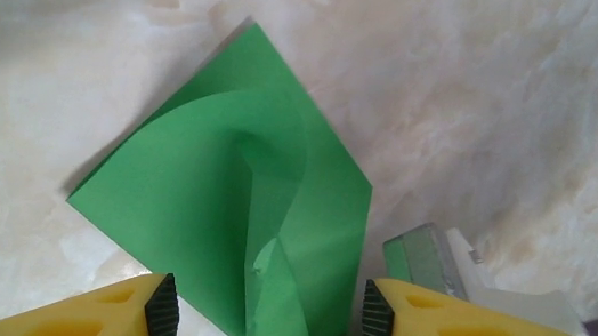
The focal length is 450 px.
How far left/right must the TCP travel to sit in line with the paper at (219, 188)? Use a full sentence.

For the fingers to line up with the paper at (219, 188), the hand should shift 21 mm to the left.

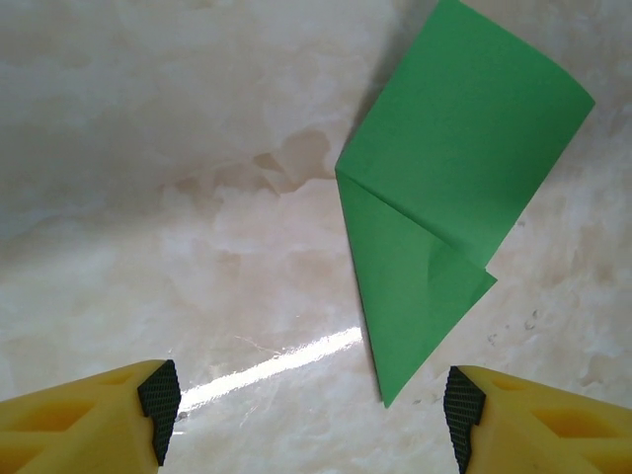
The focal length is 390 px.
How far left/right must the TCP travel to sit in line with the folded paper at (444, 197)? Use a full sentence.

For the fingers to line up with the folded paper at (444, 197), the hand should shift 68 mm to the right.

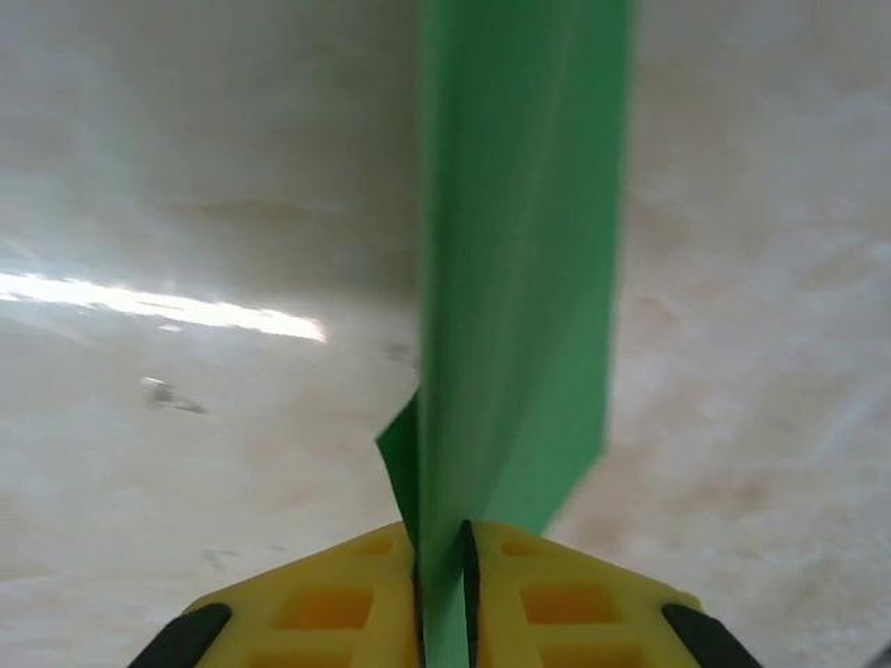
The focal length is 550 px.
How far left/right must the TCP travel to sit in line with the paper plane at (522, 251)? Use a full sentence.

For the fingers to line up with the paper plane at (522, 251), the hand should shift 17 mm to the right.

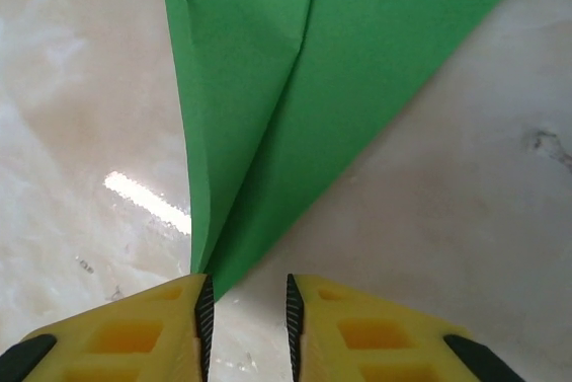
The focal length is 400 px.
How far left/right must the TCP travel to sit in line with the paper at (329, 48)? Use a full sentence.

For the fingers to line up with the paper at (329, 48), the hand should shift 20 mm to the right.

